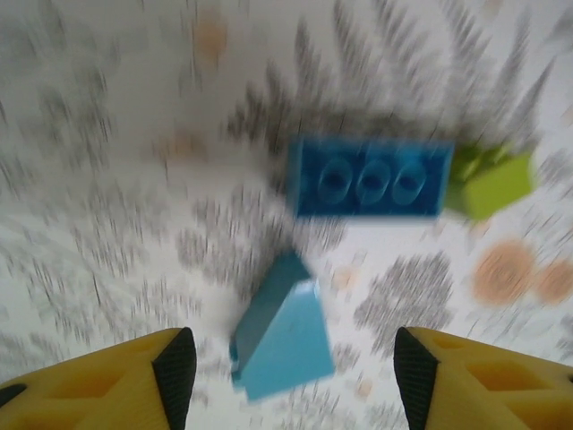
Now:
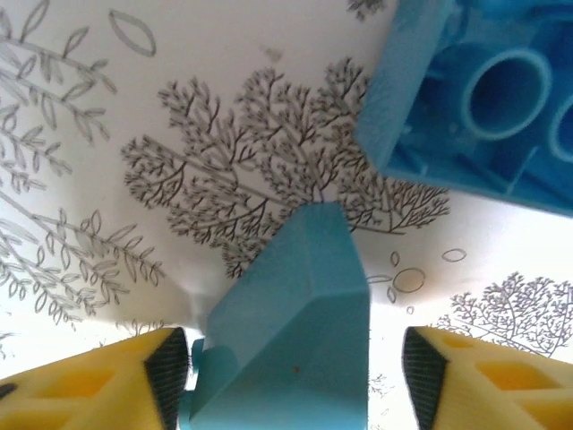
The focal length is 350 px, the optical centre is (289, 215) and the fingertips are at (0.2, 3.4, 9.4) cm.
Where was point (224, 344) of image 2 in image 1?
[248, 337]
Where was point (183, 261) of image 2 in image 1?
[213, 295]
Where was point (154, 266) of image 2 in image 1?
[197, 301]
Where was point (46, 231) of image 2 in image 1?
[136, 292]
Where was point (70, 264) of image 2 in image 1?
[149, 311]
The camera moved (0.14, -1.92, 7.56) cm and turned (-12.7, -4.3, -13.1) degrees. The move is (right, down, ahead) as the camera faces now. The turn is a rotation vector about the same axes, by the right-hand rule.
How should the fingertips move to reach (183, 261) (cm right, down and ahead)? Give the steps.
Same point in image 1: (213, 295)
Lens distortion: small
With the camera's turn undone = (213, 295) rotated by (12.7, 4.3, 13.1) degrees = (234, 201)
Shift in y = 201 - 261 = -60 px
Pixels from centre = 201 - 215 = -14 px
Depth = (focal length * move down - pixels from centre * move ahead) / shift = (350 * (-1.92) - (-14) * 7.56) / (-60) = (-672 - (-105.84)) / (-60) = -566.16 / (-60) = 9.4 cm
Right of the camera = (x - centre x) * depth / focal length = (183 - 289) * 9.4 / 350 = -2.8 cm
Down from the camera = (y - centre y) * depth / focal length = (261 - 215) * 9.4 / 350 = 1.2 cm
From the fingertips = (right, down, depth) - fingertips = (-2.8, 1.2, 9.4) - (0.2, 3.4, 9.4) = (-3.0, -2.2, 0.0) cm
Between the fingers? no
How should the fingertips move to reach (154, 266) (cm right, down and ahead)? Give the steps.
Same point in image 1: (197, 301)
Lens distortion: small
With the camera's turn undone = (197, 301) rotated by (12.7, 4.3, 13.1) degrees = (219, 203)
Shift in x = 219 - 154 = 65 px
Pixels from centre = 219 - 289 = -70 px
Depth = (focal length * move right - pixels from centre * move ahead) / shift = (350 * 0.14 - (-70) * 7.56) / 65 = (49 - (-529.2)) / 65 = 578.2 / 65 = 8.9 cm
Right of the camera = (x - centre x) * depth / focal length = (154 - 289) * 8.9 / 350 = -3.4 cm
Down from the camera = (y - centre y) * depth / focal length = (266 - 215) * 8.9 / 350 = 1.3 cm
From the fingertips = (right, down, depth) - fingertips = (-3.4, 1.3, 8.9) - (0.2, 3.4, 9.4) = (-3.6, -2.1, -0.5) cm
Between the fingers? no
